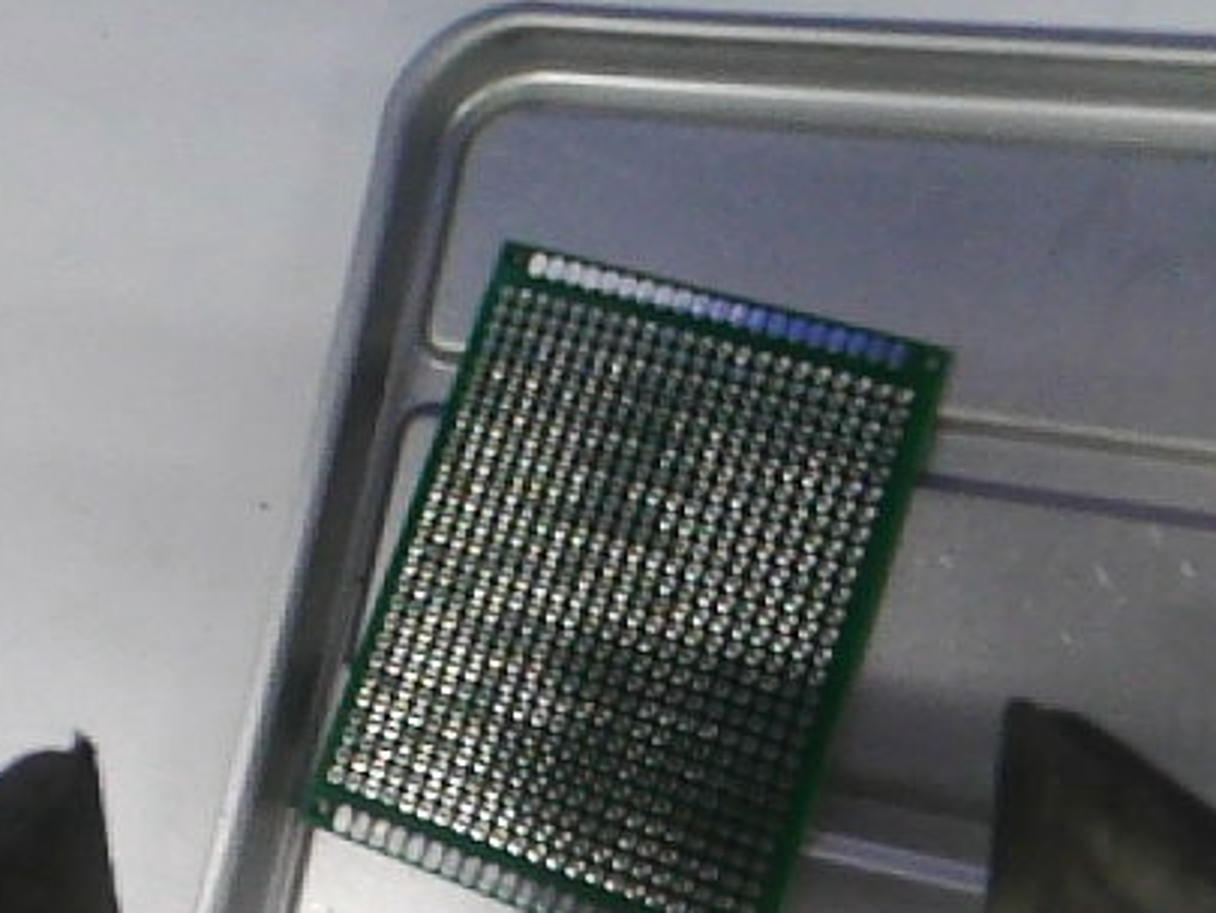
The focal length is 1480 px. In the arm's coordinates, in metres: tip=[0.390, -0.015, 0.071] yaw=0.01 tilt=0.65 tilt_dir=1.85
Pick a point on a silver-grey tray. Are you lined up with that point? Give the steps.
Silver-grey tray: at (1202, 262)
Where the gripper would land if lowered vertically: (665, 840)
Gap right in the picture ≈ 0.068 m
Gap up in the picture ≈ 0.064 m
Picture right, in the arm's axes = (cos(yaw), sin(yaw)) = (cos(0.01), sin(0.01)) = (1.000, 0.010)
Picture up, in the arm's axes = (-sin(yaw), cos(yaw)) = (-0.010, 1.000)
Move = gap right · picture right + gap up · picture up = 0.068 · (1.000, 0.010) + 0.064 · (-0.010, 1.000) = (0.067, 0.065) m
Target = tip + move = (0.390, -0.015) + (0.067, 0.065) = (0.457, 0.050) m
Distance to move = √(0.067² + 0.065²) = 0.093 m
Lined up (within 0.02 m)? 0.093 ≥ 0.02, so no
